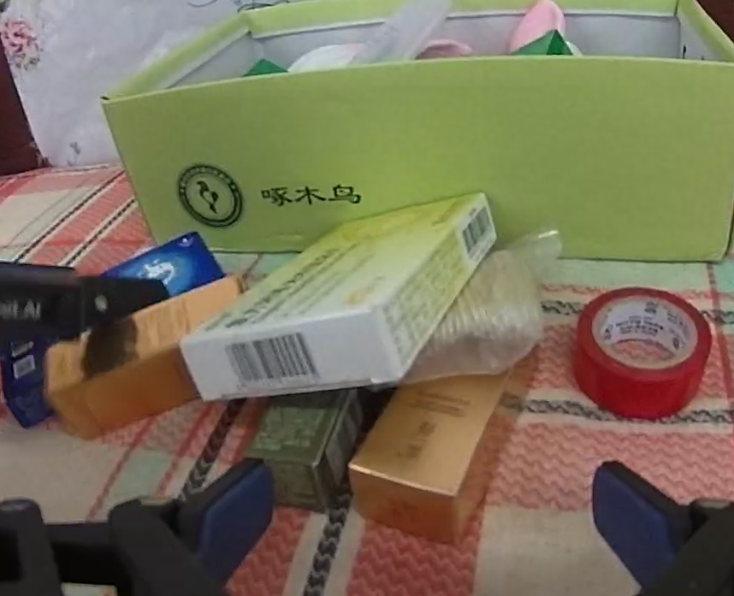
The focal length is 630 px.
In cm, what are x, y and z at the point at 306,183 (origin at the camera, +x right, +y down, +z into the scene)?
(-2.6, -4.9, 27.1)

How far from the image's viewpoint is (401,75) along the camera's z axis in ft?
0.74

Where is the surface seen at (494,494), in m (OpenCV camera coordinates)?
(0.037, 0.057, 0.176)

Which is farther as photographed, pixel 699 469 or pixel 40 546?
pixel 699 469

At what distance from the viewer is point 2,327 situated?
0.18 metres

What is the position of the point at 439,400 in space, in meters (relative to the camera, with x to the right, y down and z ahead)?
(0.020, 0.029, 0.177)

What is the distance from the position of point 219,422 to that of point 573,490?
121 millimetres

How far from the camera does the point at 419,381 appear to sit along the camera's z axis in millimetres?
183

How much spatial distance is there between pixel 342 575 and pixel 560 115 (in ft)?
0.56

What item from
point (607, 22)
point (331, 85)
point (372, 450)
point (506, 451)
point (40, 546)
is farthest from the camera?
point (607, 22)

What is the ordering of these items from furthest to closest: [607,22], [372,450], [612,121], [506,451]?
1. [607,22]
2. [612,121]
3. [506,451]
4. [372,450]

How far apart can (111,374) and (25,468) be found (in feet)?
0.19

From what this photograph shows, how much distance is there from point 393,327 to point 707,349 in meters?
0.11

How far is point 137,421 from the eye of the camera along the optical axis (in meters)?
0.23

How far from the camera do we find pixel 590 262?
0.836 feet

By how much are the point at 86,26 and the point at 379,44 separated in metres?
0.27

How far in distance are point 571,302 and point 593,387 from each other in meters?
0.05

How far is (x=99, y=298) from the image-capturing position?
8.04 inches

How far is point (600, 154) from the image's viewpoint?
224 mm

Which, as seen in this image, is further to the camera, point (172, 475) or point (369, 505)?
point (172, 475)

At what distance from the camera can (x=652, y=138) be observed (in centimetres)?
21.3

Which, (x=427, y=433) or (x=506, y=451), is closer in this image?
(x=427, y=433)

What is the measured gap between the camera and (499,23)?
0.35 meters
